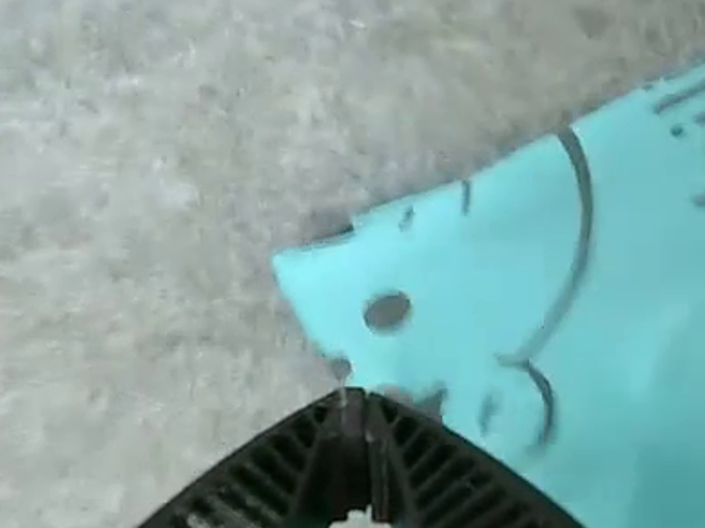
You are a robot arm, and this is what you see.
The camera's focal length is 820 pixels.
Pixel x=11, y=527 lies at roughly 8 in from the camera.
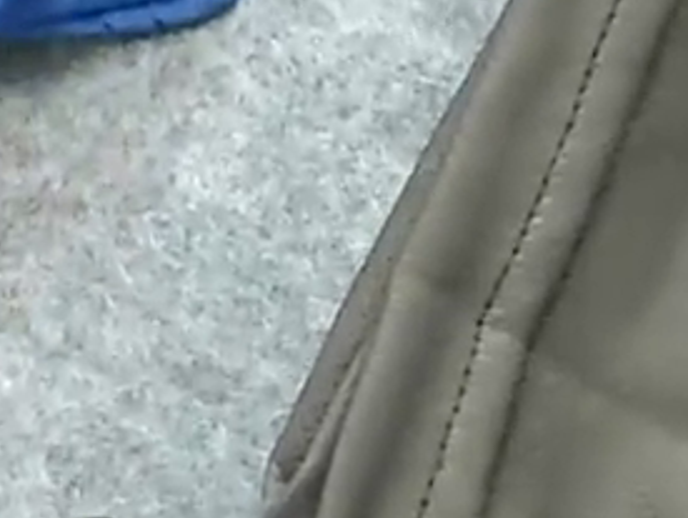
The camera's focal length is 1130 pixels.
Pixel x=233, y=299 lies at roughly 6 in from the camera.
